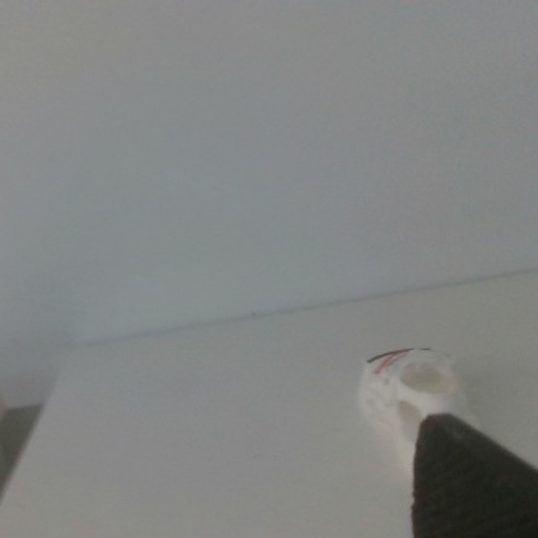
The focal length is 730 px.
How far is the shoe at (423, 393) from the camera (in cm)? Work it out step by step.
Real span ≈ 6.0 cm
Edge pixels: (374, 428), (453, 373)
Span in the image = √((453 − 374)² + (428 − 373)²) = 96 px
Distance = focal length × real span / span in the image = 730 × 6.0 / 96 = 45.6 cm
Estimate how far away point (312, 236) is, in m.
0.626
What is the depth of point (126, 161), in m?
0.609
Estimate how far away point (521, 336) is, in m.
0.530
